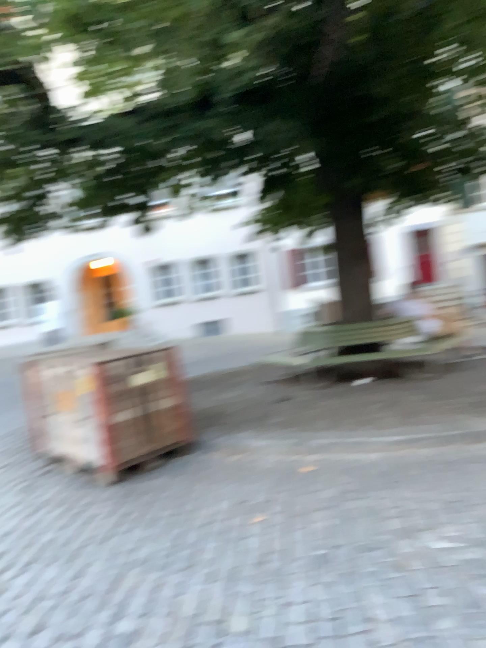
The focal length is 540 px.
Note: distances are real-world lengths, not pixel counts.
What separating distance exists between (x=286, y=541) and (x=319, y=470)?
101cm

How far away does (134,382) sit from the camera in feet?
14.3

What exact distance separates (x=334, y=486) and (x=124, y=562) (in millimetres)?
1397

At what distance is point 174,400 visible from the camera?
4.43m

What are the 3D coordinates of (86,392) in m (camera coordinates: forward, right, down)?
(4.24, -1.21, 0.59)

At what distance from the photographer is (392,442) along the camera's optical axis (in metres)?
4.15

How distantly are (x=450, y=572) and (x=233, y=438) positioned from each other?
260 centimetres

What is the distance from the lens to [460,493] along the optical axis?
3164 millimetres

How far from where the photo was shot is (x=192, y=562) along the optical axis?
9.07 feet

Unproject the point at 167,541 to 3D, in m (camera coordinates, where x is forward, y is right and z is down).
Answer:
(3.04, -0.42, 1.25)

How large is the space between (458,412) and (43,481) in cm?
348

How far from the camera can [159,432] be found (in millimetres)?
4363

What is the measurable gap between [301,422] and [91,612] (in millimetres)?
2846

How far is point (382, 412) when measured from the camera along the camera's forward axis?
4.93m

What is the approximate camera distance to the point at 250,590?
243 cm

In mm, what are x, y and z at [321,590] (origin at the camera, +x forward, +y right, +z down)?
(2365, 346, 1185)

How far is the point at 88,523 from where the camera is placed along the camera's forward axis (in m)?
3.43
